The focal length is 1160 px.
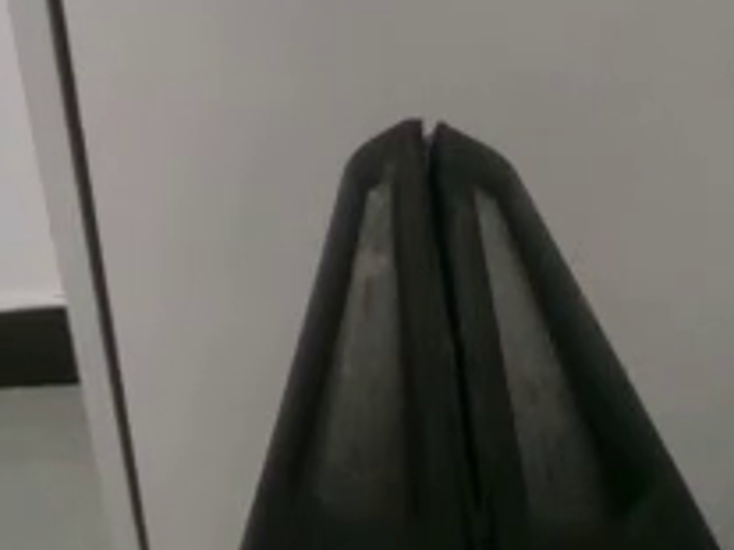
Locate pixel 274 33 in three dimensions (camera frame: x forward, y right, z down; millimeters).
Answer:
(270, -22, -57)

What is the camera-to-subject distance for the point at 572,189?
12.93 inches

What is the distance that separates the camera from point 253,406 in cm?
37.0

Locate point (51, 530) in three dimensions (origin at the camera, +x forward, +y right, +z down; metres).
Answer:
(0.692, -0.190, 0.152)

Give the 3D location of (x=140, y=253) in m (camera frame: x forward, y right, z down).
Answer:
(0.312, -0.062, -0.006)

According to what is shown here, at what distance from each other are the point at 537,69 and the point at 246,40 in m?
0.076

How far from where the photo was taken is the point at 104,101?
0.274 metres

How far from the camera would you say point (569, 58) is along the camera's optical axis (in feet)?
0.964

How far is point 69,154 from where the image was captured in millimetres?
280

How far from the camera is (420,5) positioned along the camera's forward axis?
27.3cm

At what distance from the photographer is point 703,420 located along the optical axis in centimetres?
42.9

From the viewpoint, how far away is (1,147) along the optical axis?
626 millimetres

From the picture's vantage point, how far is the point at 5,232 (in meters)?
0.671
